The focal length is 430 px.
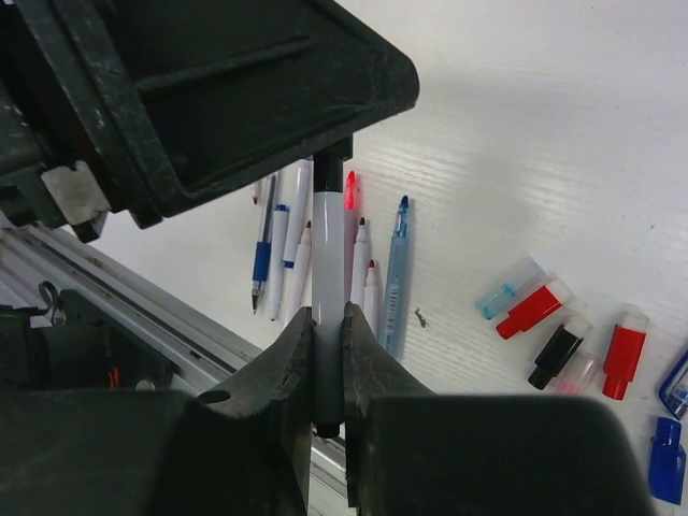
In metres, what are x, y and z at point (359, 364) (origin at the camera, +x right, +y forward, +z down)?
(0.003, 0.090, 0.022)

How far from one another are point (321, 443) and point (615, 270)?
0.580 feet

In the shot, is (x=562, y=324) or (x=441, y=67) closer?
(x=562, y=324)

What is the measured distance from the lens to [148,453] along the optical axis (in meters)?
0.031

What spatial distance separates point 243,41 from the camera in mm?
95

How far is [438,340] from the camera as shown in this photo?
0.815 feet

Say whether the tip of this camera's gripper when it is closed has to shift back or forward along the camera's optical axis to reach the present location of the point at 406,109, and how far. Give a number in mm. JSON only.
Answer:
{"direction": "back", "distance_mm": 28}

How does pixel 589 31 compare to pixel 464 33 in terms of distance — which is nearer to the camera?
pixel 589 31

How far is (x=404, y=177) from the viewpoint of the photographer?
0.263m

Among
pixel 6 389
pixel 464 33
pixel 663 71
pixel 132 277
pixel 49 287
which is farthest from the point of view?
pixel 49 287

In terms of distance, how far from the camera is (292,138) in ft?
0.341

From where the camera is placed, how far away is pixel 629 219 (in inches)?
7.90

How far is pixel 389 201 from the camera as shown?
0.880ft

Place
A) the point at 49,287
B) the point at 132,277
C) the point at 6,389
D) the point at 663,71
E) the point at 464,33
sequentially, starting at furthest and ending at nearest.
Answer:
the point at 49,287 → the point at 132,277 → the point at 6,389 → the point at 464,33 → the point at 663,71

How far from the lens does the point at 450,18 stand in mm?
251

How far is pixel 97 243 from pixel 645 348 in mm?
479

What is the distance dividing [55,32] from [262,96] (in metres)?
0.041

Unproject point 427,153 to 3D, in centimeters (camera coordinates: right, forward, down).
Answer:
(4.9, 25.6, -6.5)

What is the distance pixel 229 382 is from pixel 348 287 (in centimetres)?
19.6

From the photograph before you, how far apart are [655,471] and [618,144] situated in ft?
0.491

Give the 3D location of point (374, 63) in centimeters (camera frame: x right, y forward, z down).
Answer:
(0.8, 11.2, -5.2)

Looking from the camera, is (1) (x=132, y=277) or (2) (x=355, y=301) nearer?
(2) (x=355, y=301)

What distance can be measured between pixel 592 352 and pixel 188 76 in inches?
8.32

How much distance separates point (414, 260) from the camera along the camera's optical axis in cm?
25.8

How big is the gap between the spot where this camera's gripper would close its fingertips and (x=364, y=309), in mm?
122

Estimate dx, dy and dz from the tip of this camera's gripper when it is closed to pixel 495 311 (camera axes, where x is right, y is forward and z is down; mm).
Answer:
(86, 79, 8)

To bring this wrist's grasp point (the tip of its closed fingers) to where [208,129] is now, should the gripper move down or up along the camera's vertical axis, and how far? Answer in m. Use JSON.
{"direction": "up", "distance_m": 0.048}
